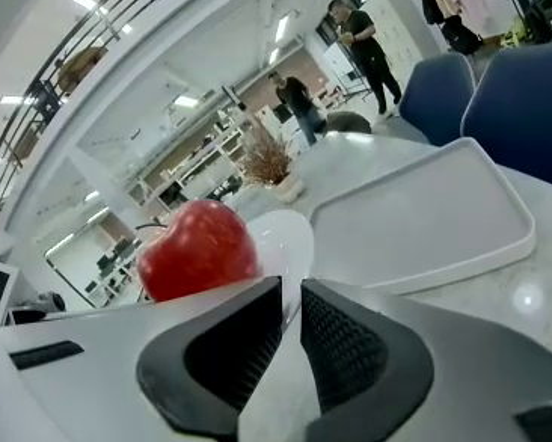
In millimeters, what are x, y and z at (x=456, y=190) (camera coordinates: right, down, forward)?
(286, -36, 301)

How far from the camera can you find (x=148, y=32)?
1803mm

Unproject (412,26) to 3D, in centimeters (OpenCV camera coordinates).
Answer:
(209.4, -285.9, 228.4)

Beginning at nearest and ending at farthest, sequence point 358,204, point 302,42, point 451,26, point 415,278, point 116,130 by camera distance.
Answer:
point 415,278 < point 358,204 < point 451,26 < point 116,130 < point 302,42

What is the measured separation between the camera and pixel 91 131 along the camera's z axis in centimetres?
239.5

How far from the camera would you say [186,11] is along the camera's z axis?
1.79m

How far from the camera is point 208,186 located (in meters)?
2.78

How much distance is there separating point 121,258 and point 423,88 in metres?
7.46

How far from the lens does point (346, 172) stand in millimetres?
642

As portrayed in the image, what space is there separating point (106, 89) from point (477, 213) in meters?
3.32

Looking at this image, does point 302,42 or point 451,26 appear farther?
point 302,42

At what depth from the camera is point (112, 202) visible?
264.7 centimetres

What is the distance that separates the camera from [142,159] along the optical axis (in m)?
2.52

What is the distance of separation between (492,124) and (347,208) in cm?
43.9

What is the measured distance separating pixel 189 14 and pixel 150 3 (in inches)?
26.93

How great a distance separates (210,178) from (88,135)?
1801mm

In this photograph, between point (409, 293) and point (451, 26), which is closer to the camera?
point (409, 293)

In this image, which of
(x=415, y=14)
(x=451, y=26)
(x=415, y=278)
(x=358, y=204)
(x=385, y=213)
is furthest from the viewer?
(x=415, y=14)

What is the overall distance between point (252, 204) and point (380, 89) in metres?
2.39

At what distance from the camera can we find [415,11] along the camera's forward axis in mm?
2164

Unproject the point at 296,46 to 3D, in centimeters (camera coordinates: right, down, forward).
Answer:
(45.0, -413.8, 437.3)

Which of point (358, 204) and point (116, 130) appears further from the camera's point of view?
point (116, 130)

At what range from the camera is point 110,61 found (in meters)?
1.87
